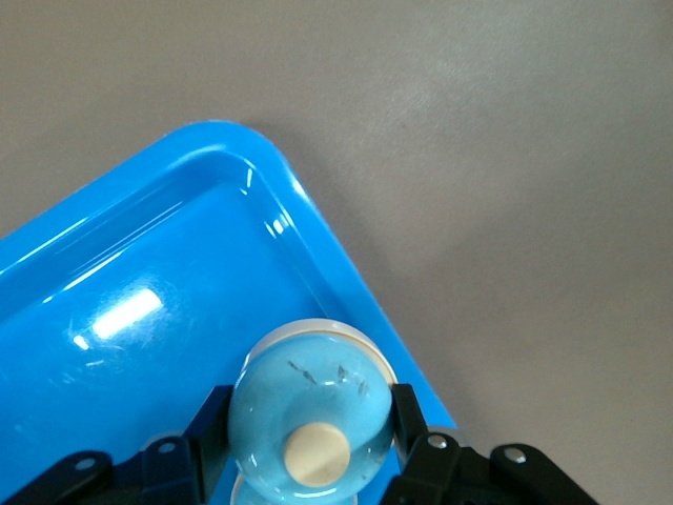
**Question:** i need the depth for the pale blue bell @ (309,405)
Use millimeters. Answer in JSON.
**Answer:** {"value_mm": 126}

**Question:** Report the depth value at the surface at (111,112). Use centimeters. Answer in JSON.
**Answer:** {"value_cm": 20.6}

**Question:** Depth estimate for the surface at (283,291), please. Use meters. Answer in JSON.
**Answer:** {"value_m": 0.213}

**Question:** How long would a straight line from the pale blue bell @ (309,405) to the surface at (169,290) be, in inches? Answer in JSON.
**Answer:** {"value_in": 4.6}

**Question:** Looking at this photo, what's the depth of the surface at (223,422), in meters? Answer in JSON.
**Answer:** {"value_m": 0.139}

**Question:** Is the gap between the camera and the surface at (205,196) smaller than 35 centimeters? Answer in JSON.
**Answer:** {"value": true}

